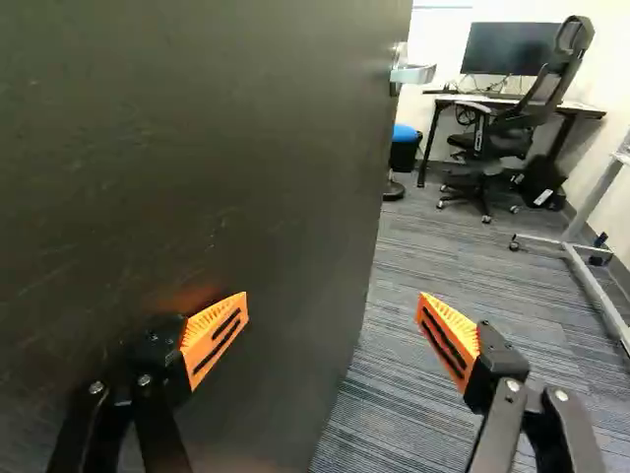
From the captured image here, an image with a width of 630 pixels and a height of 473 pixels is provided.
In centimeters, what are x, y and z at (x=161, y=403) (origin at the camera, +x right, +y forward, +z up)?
(-6.7, 9.5, -6.5)

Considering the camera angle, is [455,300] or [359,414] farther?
[455,300]

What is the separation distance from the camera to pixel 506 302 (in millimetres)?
1236

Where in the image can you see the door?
(218, 148)

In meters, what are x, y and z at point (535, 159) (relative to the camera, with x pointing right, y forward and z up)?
(2.045, 2.223, 0.842)

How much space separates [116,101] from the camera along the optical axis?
0.104 metres

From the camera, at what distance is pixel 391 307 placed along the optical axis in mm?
1215

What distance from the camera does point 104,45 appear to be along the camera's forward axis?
0.097m

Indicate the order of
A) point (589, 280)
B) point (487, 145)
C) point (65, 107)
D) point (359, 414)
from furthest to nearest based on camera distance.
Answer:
point (487, 145) > point (589, 280) > point (359, 414) > point (65, 107)

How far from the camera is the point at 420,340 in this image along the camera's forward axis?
1070 mm

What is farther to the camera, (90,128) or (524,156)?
(524,156)

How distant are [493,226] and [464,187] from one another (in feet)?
1.837

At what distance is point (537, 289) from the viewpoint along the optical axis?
4.251 ft

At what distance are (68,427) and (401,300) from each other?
1298 mm

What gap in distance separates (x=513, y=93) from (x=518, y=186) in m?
0.850

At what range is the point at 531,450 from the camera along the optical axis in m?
0.742

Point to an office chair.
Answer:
(563, 69)

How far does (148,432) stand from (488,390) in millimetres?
142

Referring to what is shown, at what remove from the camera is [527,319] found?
1.144 meters
